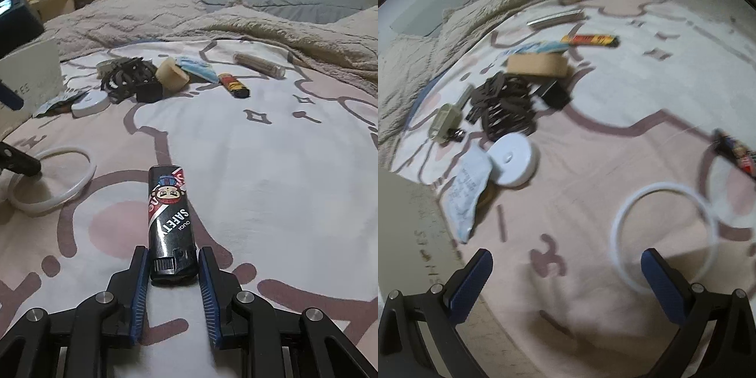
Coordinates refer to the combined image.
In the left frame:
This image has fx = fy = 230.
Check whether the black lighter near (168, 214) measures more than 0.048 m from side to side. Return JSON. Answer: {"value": false}
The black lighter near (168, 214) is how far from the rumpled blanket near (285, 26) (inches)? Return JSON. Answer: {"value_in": 20.5}
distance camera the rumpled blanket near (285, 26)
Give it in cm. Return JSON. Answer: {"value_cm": 37.1}
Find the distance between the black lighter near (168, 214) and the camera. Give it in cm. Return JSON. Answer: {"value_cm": 12.7}
